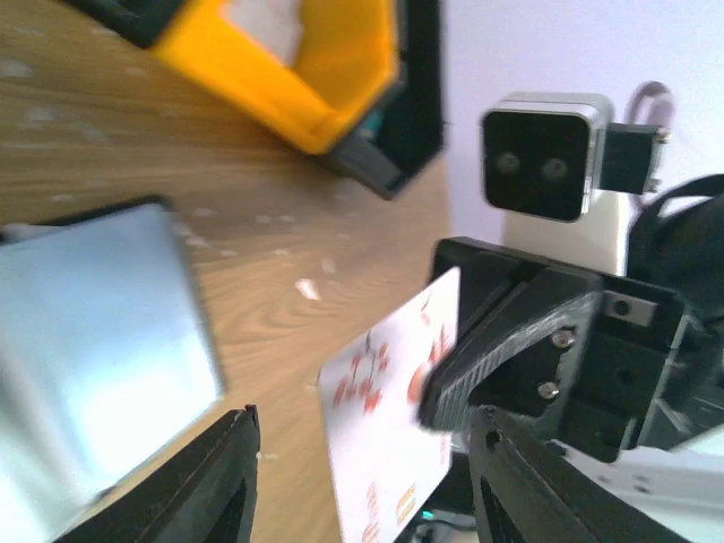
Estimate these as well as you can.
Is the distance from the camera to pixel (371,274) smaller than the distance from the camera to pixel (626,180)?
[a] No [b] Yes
a
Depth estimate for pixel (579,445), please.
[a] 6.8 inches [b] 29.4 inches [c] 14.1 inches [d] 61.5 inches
a
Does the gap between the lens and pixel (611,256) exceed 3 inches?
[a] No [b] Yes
b
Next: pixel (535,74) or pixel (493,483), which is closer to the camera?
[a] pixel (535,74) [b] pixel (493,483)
b
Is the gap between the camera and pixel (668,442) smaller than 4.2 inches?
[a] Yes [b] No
b
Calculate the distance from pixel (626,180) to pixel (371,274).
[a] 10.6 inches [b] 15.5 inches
a
